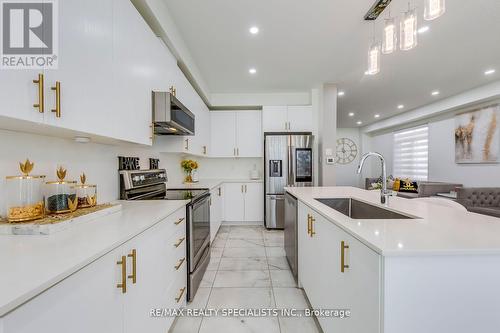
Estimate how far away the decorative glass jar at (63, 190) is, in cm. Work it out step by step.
Endpoints: (61, 166), (61, 213)
Real size ≈ 25.1 cm
Size in pixels = 213 - 166 = 47 px
Focal length ≈ 220 px
Depth = focal length * real size / size in pixels = 220 * 25.1 / 47 = 117.5 cm
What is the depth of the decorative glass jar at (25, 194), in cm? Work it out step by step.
Endpoints: (25, 159), (26, 221)
Real size ≈ 28.9 cm
Size in pixels = sqrt((26 - 25)^2 + (221 - 159)^2) = 62 px
Depth = focal length * real size / size in pixels = 220 * 28.9 / 62 = 102.5 cm
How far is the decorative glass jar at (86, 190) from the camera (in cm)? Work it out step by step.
Endpoints: (83, 172), (82, 208)
Real size ≈ 21.6 cm
Size in pixels = sqrt((83 - 82)^2 + (208 - 172)^2) = 36 px
Depth = focal length * real size / size in pixels = 220 * 21.6 / 36 = 132.0 cm
